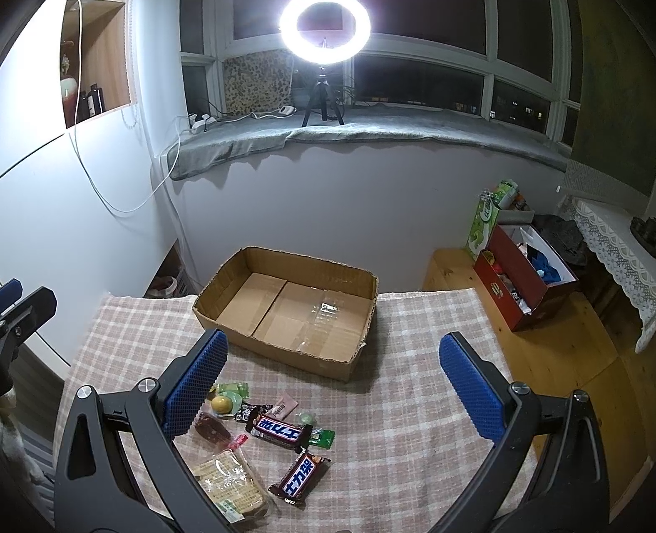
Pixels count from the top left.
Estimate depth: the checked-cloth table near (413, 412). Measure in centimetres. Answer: 28.4
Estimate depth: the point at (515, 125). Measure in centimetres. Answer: 119.5
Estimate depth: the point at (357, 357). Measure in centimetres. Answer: 30.8
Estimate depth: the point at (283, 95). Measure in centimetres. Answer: 107.8
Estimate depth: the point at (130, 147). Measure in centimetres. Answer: 51.3
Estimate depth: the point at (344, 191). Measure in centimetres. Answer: 75.5
